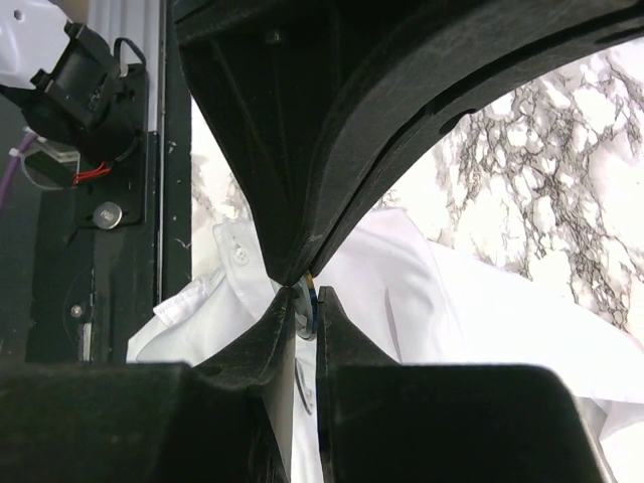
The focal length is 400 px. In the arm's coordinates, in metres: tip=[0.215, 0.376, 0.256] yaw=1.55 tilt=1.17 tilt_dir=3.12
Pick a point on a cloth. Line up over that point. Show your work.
Cloth: pixel (441, 307)
Where the gripper would land: (308, 295)
Offset right in the image ~ 0.091 m
Offset up in the image ~ 0.014 m, ignoring height (the point only appears below the landing spot because of the viewpoint)
Image right, in the arm's axes = (cos(yaw), sin(yaw)) = (cos(1.55), sin(1.55)) = (0.021, 1.000)
Image up, in the arm's axes = (-sin(yaw), cos(yaw)) = (-1.000, 0.021)
Move = offset right * image right + offset up * image up = 0.091 * (0.021, 1.000) + 0.014 * (-1.000, 0.021) = (-0.012, 0.091) m
New position = tip + move = (0.215, 0.376) + (-0.012, 0.091) = (0.203, 0.467) m
Distance to move = sqrt((-0.012)**2 + 0.091**2) = 0.092 m
Already lined up (within 0.02 m)? 0.092 >= 0.02, so no
